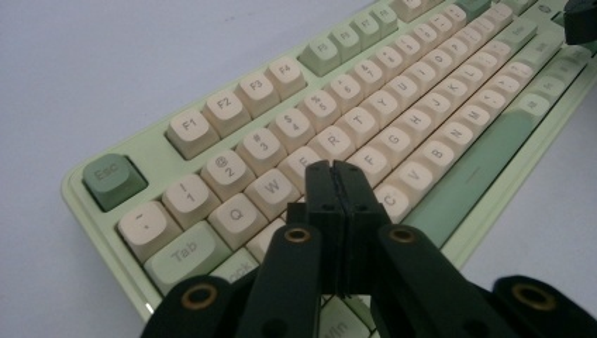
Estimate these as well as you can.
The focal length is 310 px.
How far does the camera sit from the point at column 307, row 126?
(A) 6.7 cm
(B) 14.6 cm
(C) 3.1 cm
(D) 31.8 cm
B
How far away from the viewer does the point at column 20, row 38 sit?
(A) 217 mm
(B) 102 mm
A
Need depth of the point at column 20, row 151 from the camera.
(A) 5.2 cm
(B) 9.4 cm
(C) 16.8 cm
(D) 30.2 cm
C
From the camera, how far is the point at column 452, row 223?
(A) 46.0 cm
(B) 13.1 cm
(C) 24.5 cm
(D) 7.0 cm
B
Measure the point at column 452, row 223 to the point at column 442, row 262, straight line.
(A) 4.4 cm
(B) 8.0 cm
B
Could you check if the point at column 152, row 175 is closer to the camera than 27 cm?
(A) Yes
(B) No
A
